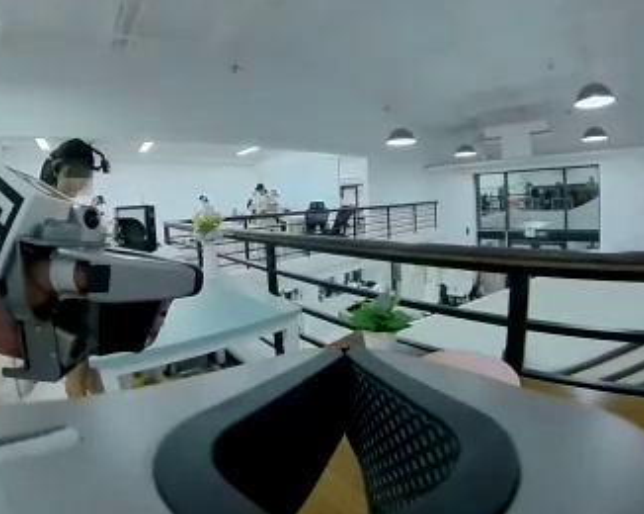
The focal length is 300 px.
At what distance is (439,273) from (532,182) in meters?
3.30

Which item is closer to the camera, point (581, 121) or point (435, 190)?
point (581, 121)

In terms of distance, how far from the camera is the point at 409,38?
10.436 feet

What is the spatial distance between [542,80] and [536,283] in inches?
161.89

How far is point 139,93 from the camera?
359.4cm

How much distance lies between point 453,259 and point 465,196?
693.2cm

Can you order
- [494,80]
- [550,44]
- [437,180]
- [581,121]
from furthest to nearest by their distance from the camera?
[437,180] > [581,121] > [494,80] > [550,44]

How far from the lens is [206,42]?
3.31m

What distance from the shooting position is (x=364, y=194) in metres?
6.60

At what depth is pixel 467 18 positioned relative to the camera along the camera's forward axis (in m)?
2.64

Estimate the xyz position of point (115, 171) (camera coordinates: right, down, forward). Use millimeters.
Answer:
(-4494, -1685, 5694)

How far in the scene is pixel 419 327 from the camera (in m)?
2.78

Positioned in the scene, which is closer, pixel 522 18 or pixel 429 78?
pixel 522 18

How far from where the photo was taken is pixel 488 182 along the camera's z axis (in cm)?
650.7

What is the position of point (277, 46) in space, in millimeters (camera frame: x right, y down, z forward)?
(-677, -2848, 3487)

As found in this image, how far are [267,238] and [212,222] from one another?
0.34 meters

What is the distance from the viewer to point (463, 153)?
592.8 cm

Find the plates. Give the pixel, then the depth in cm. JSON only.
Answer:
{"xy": [479, 364], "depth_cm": 67.0}
